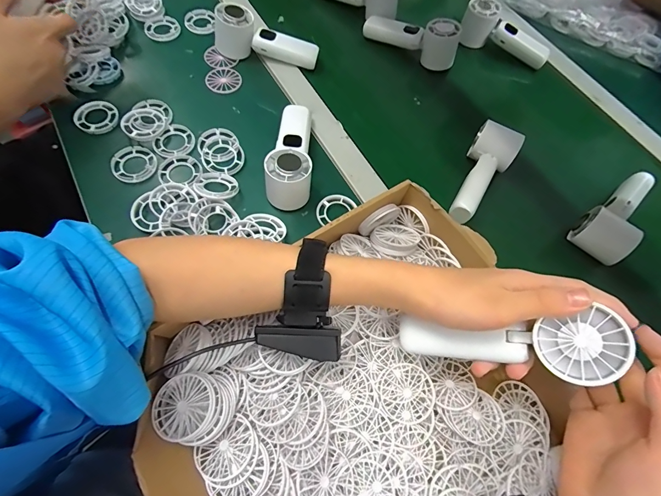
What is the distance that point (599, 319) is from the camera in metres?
0.228

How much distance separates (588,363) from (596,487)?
80 millimetres

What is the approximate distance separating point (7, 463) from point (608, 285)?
1079mm

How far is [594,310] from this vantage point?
0.755 ft

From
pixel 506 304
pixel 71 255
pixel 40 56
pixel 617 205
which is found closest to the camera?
pixel 71 255

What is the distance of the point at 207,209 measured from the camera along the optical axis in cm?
40.7

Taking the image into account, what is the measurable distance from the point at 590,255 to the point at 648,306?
0.523 meters

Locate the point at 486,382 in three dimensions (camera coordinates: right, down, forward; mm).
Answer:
(162, 139, 369)

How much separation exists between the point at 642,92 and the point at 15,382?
3.037 feet

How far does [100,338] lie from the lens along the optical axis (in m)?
0.196

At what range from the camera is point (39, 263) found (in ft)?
0.629

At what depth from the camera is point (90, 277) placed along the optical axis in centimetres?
22.2

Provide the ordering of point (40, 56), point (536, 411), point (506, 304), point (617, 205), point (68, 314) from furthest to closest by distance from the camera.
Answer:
1. point (617, 205)
2. point (40, 56)
3. point (536, 411)
4. point (506, 304)
5. point (68, 314)

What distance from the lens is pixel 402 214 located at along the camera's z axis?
0.413 m

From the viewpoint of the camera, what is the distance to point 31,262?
19.0cm

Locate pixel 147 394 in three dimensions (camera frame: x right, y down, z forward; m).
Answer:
(-0.117, 0.094, 0.228)

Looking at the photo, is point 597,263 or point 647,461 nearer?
point 647,461

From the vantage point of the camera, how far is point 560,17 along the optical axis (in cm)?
66.2

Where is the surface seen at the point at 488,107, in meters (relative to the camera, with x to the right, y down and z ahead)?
(0.311, -0.277, 0.701)

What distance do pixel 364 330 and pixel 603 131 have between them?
62.1 cm

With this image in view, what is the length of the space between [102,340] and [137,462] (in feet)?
0.419

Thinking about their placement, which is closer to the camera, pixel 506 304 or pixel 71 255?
pixel 71 255

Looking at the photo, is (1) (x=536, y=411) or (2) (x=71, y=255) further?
(1) (x=536, y=411)
